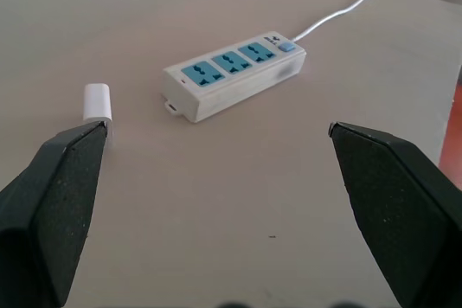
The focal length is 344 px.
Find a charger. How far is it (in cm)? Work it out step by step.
Location: (97, 101)
Edge pixels: (83, 111), (112, 111)
Size in pixels = 112 - 83 = 29 px
Real size ≈ 2.4 cm
Depth = focal length × real size / size in pixels = 344 × 2.4 / 29 = 28.5 cm
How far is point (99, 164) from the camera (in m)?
0.10
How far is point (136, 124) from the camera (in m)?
0.33
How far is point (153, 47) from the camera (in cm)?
43.8
